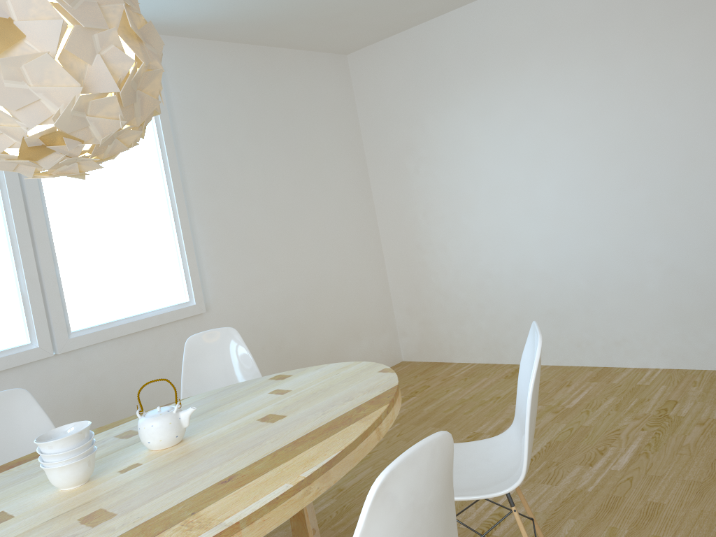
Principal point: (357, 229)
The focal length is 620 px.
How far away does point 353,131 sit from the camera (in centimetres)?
529

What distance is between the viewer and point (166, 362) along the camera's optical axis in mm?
3743

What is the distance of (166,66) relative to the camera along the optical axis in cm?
399

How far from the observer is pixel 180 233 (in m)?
3.88

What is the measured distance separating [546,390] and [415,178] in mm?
1947

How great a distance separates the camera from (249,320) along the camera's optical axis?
424 cm

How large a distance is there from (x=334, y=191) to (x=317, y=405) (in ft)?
10.0

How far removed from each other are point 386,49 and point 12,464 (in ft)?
13.1

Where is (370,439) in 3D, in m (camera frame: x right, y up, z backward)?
(0.04, -0.61, -1.80)

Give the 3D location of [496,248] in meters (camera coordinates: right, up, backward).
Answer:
(1.04, -0.14, -4.66)

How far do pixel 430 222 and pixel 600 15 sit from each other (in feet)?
6.39

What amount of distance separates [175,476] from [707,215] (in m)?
3.37

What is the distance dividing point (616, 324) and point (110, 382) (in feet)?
10.5

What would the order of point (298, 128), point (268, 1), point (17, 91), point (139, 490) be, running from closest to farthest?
point (17, 91) → point (139, 490) → point (268, 1) → point (298, 128)

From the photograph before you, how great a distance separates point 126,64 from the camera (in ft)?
5.13

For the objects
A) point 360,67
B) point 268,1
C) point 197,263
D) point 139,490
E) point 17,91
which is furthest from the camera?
point 360,67

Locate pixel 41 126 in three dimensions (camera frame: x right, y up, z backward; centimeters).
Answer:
(-78, 25, -152)

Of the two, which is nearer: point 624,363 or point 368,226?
point 624,363

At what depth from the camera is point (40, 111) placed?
148 centimetres

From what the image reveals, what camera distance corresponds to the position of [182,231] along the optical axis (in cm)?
388

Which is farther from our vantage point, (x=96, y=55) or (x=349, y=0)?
(x=349, y=0)

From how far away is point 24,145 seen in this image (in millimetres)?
1521

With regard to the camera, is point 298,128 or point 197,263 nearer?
point 197,263
